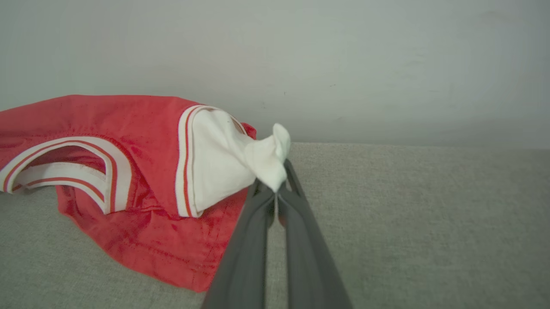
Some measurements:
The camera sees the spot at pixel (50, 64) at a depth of 318 millimeters.
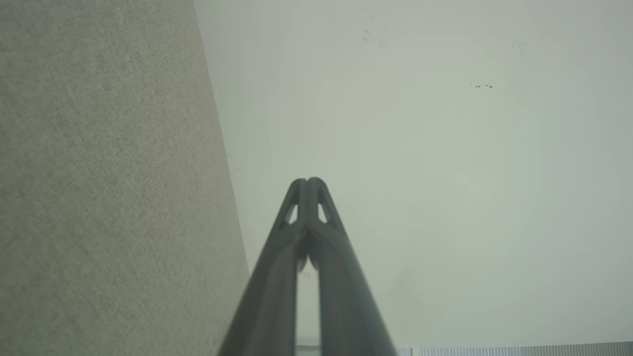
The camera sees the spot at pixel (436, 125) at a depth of 609 millimeters.
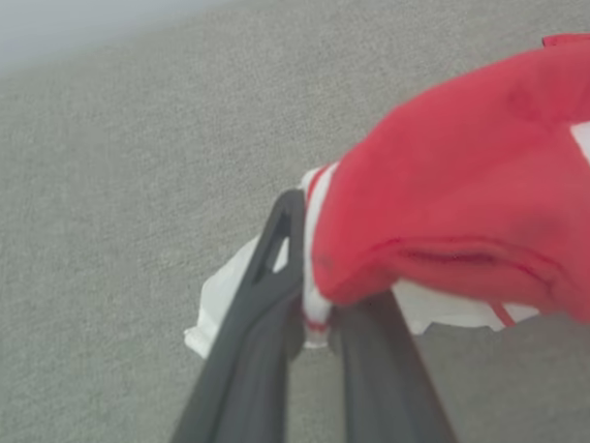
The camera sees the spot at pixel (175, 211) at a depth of 278 millimeters.
